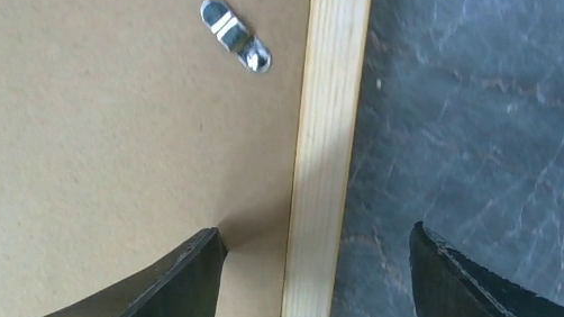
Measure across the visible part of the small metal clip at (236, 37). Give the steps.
Physical span ≈ 2.5 cm
Opposite edges: (205, 3), (266, 70)
Span in the image = sqrt((266 - 205)^2 + (70 - 3)^2) = 91 px
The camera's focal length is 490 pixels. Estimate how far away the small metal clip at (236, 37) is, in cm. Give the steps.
Depth = focal length * physical span / span in the image = 490 * 2.5 / 91 = 13.5 cm
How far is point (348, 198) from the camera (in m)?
0.157
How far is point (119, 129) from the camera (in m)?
0.150
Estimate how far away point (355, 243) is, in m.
0.161
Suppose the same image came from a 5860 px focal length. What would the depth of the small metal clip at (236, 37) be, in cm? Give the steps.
Depth = focal length * physical span / span in the image = 5860 * 2.5 / 91 = 161.0 cm
